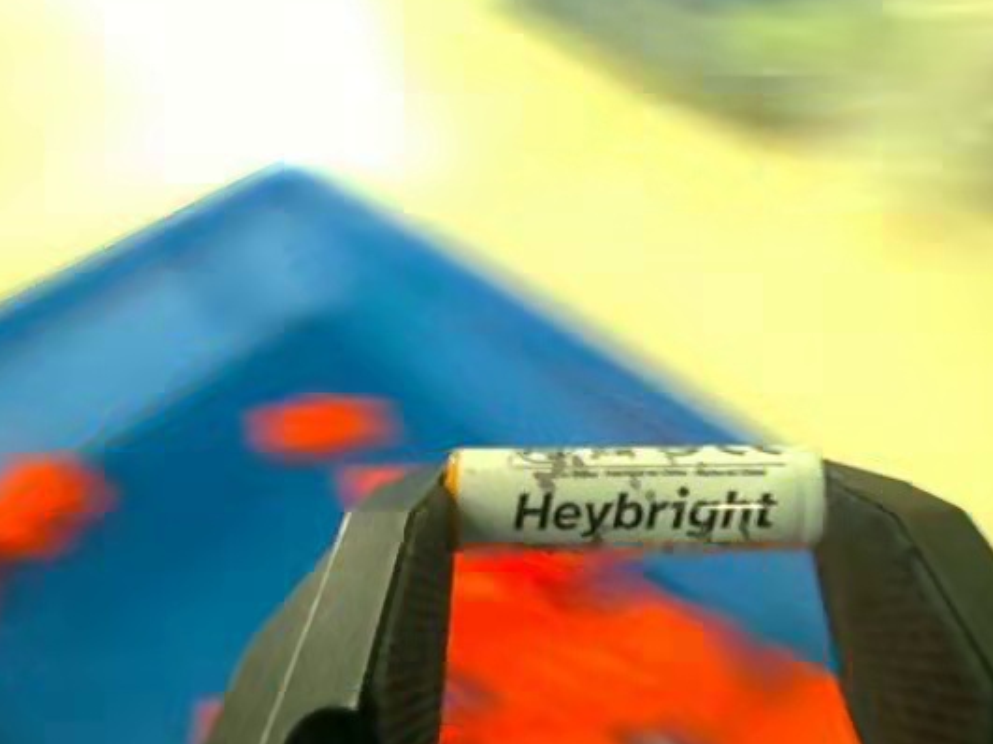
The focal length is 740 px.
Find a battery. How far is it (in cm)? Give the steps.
Pixel: (655, 498)
Endpoints: (457, 500), (823, 495)
Apparent size = sqrt((823 - 457)^2 + (500 - 495)^2) = 366 px
True size ≈ 4.4 cm
Depth = focal length * true size / apparent size = 740 * 4.4 / 366 = 8.9 cm
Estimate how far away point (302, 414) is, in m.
0.215
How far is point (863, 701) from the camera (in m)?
0.077
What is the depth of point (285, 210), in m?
0.259
